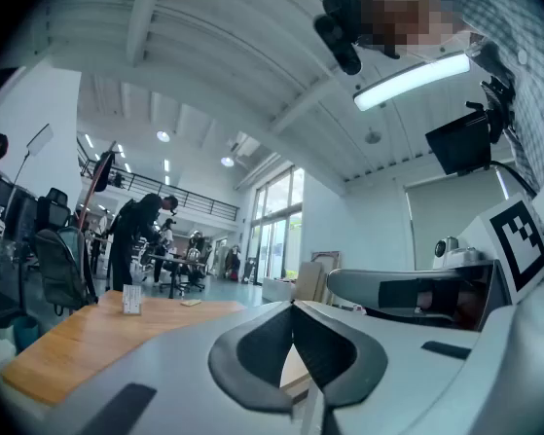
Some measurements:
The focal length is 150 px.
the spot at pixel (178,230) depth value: 5.555 m
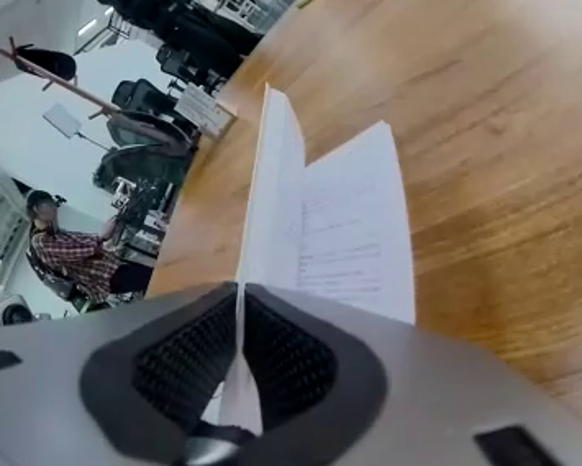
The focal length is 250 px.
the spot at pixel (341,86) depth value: 0.254 m
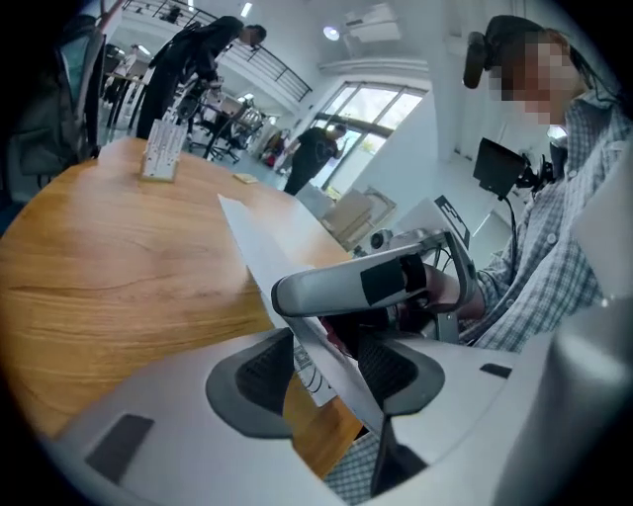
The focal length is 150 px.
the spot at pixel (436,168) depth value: 2.034 m
